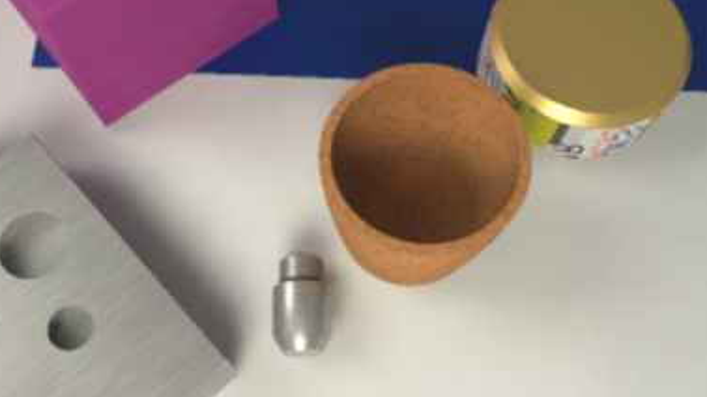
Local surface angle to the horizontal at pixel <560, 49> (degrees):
0°
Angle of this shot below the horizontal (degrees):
66°
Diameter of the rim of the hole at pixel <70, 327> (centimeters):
1.7cm
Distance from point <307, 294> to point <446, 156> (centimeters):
8.6cm
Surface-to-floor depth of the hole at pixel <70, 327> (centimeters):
1.0cm
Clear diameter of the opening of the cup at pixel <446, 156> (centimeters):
6.7cm
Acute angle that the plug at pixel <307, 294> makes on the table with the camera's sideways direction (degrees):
88°
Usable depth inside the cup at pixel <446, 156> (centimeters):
5.3cm
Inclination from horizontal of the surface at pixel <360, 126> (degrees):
83°
